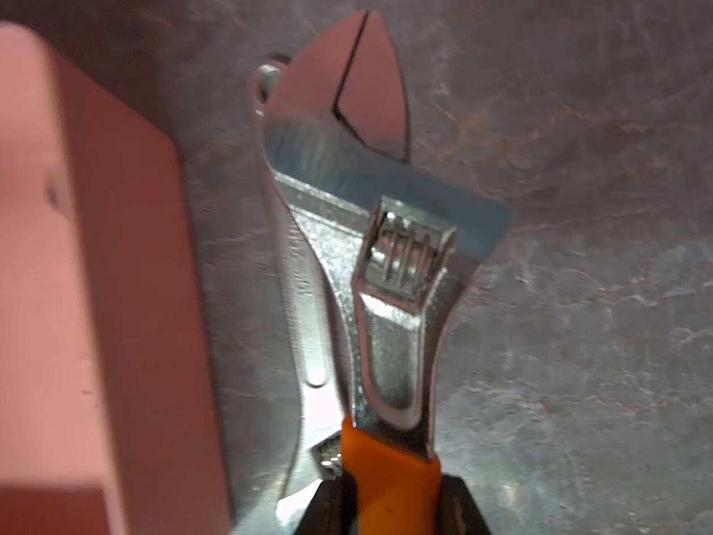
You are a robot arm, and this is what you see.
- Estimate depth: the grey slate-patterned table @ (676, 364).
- 18.8 centimetres.
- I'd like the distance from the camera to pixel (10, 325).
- 24.0 centimetres.
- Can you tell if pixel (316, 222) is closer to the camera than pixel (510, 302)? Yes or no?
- Yes.
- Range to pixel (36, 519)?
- 23.7 centimetres.
